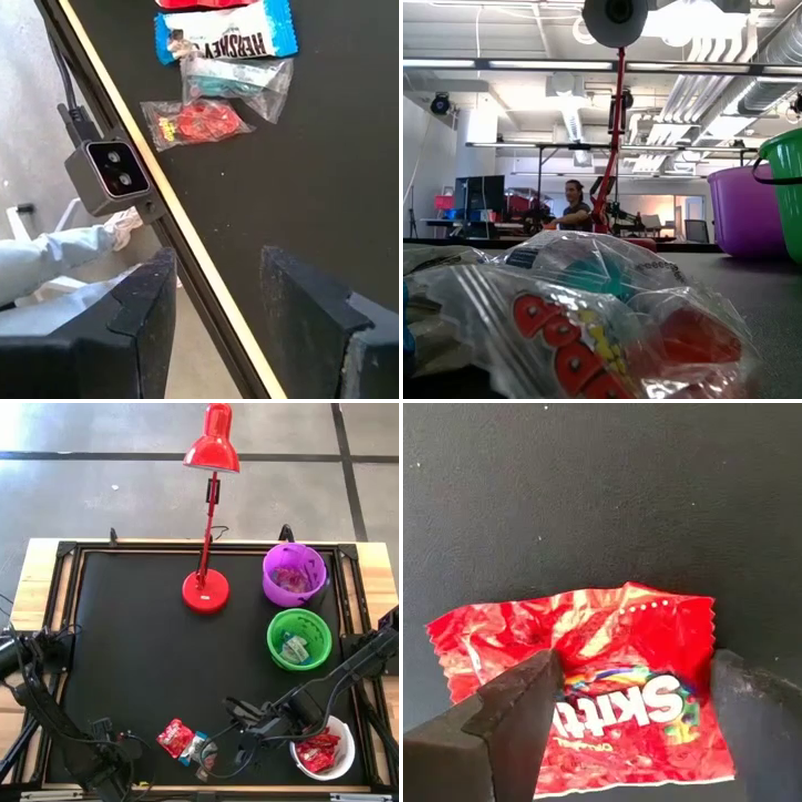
1. How far does the blue-and-white packet located at (226, 37) sit from the gripper fingertips?
16.1 cm
